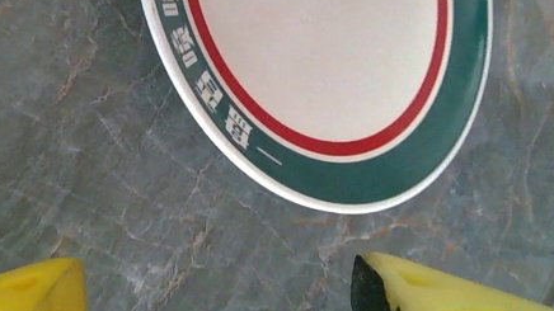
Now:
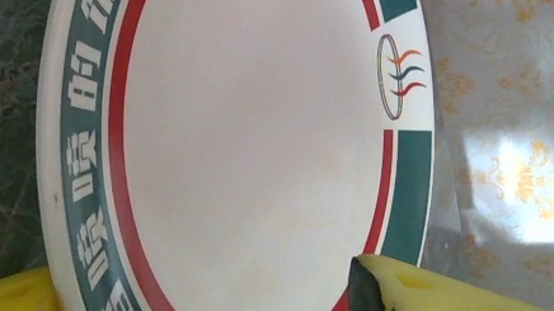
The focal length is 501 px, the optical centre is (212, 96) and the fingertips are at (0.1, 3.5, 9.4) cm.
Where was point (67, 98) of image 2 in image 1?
out of view
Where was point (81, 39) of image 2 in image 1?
out of view
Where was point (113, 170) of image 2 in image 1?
[191, 2]
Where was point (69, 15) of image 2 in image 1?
out of view
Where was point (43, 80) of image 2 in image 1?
out of view
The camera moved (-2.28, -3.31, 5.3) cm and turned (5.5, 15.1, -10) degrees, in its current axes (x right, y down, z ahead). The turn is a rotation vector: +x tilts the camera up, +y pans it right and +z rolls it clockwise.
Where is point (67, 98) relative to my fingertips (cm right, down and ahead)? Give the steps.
Same point in image 1: out of view, so can't triangulate
Estimated depth ≈ 8.0 cm
Right of the camera = (x - centre x) * depth / focal length = (67 - 212) * 8.0 / 501 = -2.3 cm
Down from the camera = (y - centre y) * depth / focal length = (98 - 96) * 8.0 / 501 = 0.0 cm
From the fingertips = (right, down, depth) - fingertips = (-2.3, 0.0, 8.0) - (0.1, 3.5, 9.4) = (-2.4, -3.5, -1.4) cm
Would the fingertips close on that exact spot? no
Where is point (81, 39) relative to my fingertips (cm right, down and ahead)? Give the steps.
Same point in image 1: out of view, so can't triangulate
Estimated depth ≈ 8.5 cm
Right of the camera = (x - centre x) * depth / focal length = (81 - 212) * 8.5 / 501 = -2.2 cm
Down from the camera = (y - centre y) * depth / focal length = (39 - 96) * 8.5 / 501 = -1.0 cm
From the fingertips = (right, down, depth) - fingertips = (-2.2, -1.0, 8.5) - (0.1, 3.5, 9.4) = (-2.3, -4.5, -0.9) cm
Would the fingertips close on that exact spot? no
